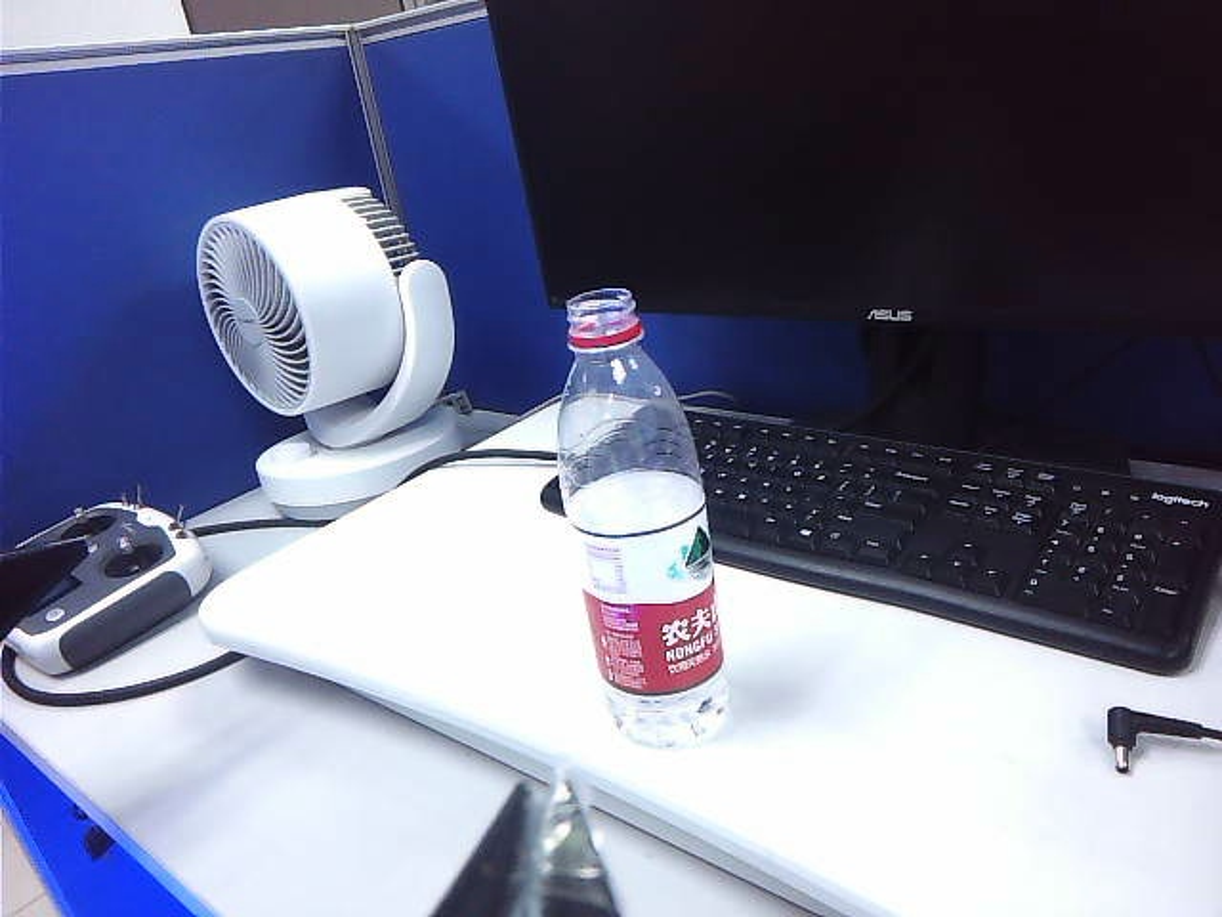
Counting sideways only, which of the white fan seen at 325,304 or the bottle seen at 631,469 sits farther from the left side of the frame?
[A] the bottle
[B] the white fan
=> [A] the bottle
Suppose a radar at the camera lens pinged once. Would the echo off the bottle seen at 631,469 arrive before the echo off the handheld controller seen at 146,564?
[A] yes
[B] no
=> [A] yes
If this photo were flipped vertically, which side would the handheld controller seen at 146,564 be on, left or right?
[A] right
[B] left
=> [B] left
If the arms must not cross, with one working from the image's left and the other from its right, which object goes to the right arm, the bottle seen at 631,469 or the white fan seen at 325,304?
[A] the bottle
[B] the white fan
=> [A] the bottle
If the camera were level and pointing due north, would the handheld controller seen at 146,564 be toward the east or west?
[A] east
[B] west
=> [B] west
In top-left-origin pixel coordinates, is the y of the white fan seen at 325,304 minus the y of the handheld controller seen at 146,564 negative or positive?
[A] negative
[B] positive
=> [A] negative
